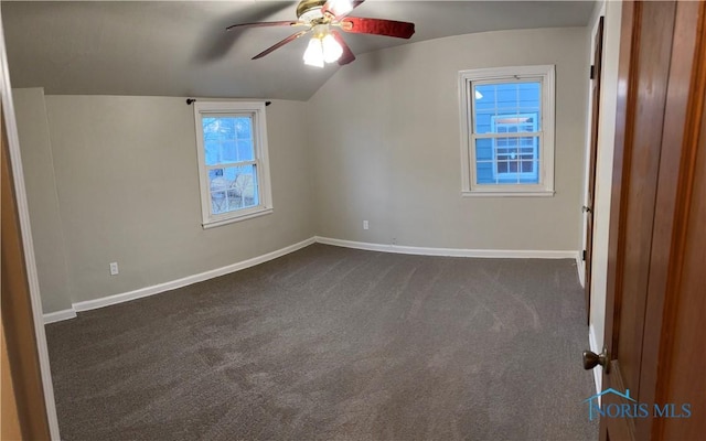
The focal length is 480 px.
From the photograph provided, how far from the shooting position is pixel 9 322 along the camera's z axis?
31.0 inches

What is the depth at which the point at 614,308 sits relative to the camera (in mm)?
1089

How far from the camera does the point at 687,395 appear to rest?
2.15 ft

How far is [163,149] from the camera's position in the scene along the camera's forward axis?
15.8 feet

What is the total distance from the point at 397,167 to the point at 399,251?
1064 millimetres

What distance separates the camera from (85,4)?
3.15 m

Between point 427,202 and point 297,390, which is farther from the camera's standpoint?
point 427,202

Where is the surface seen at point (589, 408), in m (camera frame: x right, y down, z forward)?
(1.25, 1.00, 2.54)

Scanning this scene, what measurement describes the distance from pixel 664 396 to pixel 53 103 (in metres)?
4.69

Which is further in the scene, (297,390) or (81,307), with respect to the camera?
(81,307)

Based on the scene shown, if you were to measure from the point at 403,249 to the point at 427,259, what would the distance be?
0.44 meters

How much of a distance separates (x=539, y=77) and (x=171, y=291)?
444cm

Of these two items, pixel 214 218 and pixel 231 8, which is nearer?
pixel 231 8

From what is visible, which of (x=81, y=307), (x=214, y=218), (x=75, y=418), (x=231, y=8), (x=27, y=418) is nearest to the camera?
(x=27, y=418)

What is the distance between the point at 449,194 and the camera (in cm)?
564

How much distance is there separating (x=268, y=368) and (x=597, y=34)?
3196mm

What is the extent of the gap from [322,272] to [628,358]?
445 centimetres

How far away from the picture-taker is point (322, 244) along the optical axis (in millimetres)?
6668

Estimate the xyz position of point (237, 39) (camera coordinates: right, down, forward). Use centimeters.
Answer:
(-102, -161, 427)

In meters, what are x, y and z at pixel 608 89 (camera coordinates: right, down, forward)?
(1.30, -0.67, 2.45)

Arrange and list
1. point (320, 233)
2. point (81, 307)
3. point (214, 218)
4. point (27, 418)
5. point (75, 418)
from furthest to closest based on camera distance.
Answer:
point (320, 233), point (214, 218), point (81, 307), point (75, 418), point (27, 418)

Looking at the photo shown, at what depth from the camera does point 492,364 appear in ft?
10.2

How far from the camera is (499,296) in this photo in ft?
14.2
